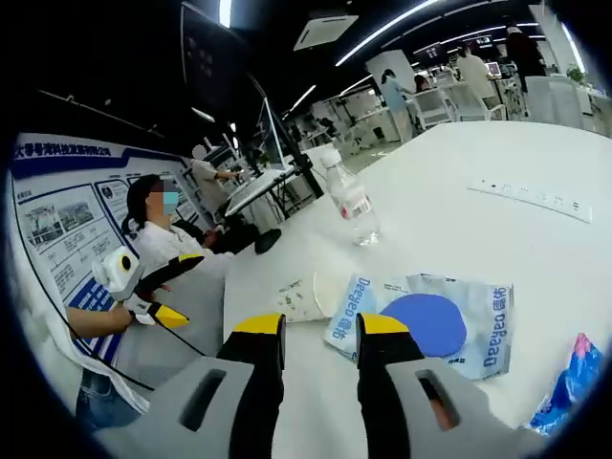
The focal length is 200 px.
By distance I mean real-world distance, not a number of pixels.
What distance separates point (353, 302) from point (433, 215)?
0.22 metres

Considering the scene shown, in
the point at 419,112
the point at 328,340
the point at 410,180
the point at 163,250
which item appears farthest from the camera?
the point at 419,112

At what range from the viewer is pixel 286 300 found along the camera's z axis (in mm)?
256

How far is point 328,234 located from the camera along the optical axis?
465 mm

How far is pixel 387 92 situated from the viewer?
2.88 m

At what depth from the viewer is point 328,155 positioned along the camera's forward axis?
0.31 metres

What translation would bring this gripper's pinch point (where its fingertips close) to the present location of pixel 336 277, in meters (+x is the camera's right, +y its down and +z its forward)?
(0.022, 0.036, 0.202)

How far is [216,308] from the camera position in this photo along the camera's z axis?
16.40 inches

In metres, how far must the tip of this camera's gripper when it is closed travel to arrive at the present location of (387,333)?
0.05

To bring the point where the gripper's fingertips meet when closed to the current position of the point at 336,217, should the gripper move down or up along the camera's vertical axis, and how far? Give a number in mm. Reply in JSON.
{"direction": "up", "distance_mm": 70}

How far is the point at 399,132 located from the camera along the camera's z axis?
3.23m

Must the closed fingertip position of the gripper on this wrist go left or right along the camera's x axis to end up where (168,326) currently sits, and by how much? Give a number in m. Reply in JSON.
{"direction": "left", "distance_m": 0.205}

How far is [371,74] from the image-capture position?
4.33 metres

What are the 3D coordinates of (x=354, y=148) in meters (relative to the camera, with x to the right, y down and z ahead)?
(0.915, -1.791, 4.570)

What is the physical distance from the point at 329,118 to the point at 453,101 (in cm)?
388.0

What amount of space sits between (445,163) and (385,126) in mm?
4161

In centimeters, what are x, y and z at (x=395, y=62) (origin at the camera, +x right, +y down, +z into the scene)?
(215.2, -436.9, 387.2)

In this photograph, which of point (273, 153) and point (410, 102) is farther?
point (410, 102)

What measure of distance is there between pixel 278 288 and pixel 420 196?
35.8cm

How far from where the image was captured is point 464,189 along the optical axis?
0.33 meters

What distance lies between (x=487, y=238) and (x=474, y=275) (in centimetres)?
7.3

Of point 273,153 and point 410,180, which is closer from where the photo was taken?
point 410,180

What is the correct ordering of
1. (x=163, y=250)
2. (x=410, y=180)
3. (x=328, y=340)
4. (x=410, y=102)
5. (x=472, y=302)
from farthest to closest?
(x=410, y=102), (x=163, y=250), (x=410, y=180), (x=328, y=340), (x=472, y=302)

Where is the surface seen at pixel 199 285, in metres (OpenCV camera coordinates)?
(-0.307, 0.164, 0.450)

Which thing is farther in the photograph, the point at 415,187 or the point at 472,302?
the point at 415,187

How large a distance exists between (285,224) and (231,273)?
23.6 centimetres

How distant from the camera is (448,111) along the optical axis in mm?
1961
